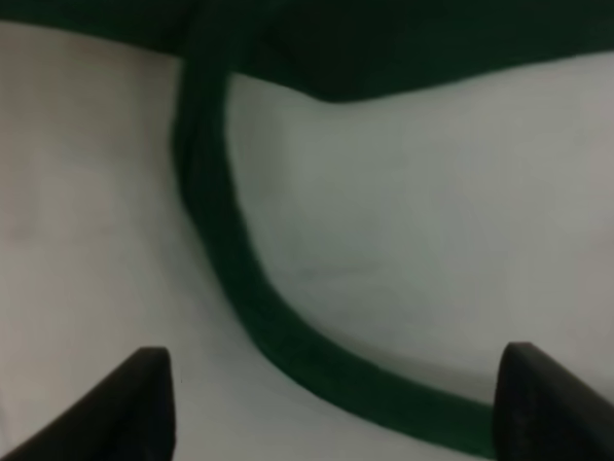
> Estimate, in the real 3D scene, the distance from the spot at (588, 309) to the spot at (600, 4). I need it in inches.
~4.3 in
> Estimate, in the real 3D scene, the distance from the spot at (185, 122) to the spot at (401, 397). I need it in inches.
~4.9 in
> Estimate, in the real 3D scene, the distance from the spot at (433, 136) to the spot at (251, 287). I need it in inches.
~3.2 in
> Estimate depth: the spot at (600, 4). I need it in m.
0.202 m from the camera.
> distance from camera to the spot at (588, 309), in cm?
Somewhere near 23.5 cm.
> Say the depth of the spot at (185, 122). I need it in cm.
Its depth is about 19.5 cm.
